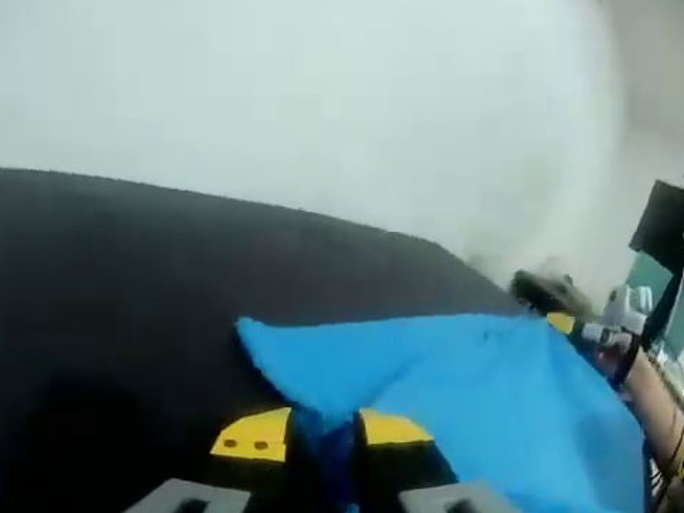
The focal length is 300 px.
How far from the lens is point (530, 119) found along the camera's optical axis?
70.2 centimetres

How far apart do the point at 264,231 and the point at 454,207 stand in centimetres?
54.4

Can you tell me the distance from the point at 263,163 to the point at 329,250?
184mm

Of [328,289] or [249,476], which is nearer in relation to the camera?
[249,476]

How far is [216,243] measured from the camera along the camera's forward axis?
28.1 cm

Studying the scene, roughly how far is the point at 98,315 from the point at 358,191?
487 mm

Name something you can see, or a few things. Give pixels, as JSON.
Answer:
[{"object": "dark table", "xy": [52, 307]}, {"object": "blue cloth", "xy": [492, 404]}]

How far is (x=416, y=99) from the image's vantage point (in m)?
0.51

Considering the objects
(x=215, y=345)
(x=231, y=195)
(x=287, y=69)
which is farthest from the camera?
(x=231, y=195)

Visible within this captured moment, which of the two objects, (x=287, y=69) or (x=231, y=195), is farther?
(x=231, y=195)

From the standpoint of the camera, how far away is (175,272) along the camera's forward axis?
0.21 meters

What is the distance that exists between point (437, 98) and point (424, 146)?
0.357 ft

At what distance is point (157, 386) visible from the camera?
11.8 cm

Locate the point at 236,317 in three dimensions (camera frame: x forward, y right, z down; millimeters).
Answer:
(195, -73, 41)

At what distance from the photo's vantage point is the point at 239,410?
12.8cm

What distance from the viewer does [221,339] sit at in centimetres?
16.9

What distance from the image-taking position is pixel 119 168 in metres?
0.32

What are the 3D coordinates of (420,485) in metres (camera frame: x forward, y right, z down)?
(0.058, 0.021, 0.058)
